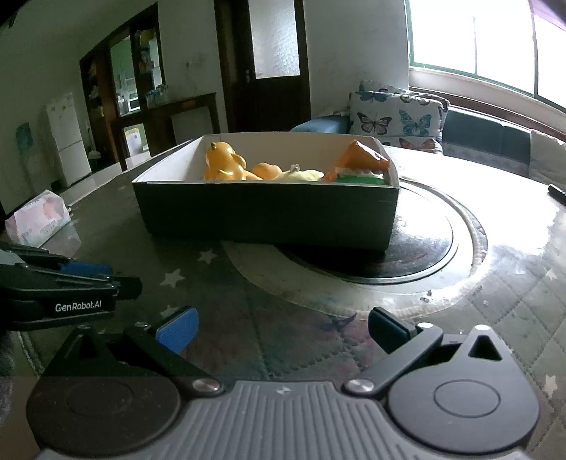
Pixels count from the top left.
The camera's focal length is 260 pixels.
What is the direct line distance between the spot at x=70, y=245 and the spot at x=321, y=112, in centimetres?
Answer: Around 201.7 cm
What is the direct line distance between the spot at x=254, y=194 and the spot at x=465, y=59, in centimetres?
Answer: Around 277.5 cm
What is the direct line distance between the spot at x=460, y=118 and the spot at x=296, y=234, in centimetres?
Answer: Around 182.4 cm
From where the camera stands, is the spot at x=296, y=234 or the spot at x=460, y=118 closer?
Answer: The spot at x=296, y=234
Camera-wise, the spot at x=70, y=245 or the spot at x=321, y=112, which is closer?
Answer: The spot at x=70, y=245
